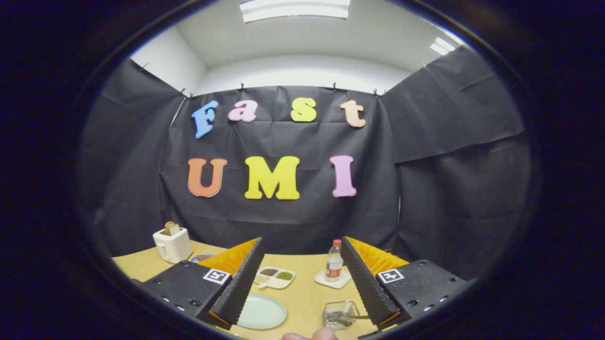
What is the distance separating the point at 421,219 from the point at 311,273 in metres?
0.716

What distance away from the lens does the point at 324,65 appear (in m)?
1.332

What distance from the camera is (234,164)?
973 millimetres

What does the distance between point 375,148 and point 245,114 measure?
107.4cm

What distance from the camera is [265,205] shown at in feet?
3.032

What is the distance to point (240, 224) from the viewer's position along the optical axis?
867mm

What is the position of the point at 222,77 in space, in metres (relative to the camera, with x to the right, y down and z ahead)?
(-1.027, -1.339, 1.253)

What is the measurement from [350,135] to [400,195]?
637 mm

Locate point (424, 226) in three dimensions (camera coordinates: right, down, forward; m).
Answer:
(0.699, 0.363, 0.641)

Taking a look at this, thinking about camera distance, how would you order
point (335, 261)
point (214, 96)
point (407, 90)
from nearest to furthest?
point (335, 261) < point (407, 90) < point (214, 96)

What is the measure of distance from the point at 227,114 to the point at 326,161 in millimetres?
945

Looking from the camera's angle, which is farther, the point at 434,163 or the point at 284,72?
the point at 284,72

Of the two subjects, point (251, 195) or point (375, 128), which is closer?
point (251, 195)

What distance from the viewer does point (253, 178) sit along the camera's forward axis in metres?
0.960

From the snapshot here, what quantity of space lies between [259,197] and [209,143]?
63.2 cm

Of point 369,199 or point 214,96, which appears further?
point 214,96

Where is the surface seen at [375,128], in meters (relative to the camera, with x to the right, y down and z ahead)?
(0.558, -0.413, 1.093)

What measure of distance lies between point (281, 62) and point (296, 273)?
2.214 m

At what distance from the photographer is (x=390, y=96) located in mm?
1044

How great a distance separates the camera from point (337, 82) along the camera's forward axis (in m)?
1.274

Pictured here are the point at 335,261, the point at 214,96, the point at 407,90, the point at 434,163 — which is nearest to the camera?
the point at 335,261

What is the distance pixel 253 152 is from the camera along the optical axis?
1.005m

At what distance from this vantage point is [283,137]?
105.4 cm
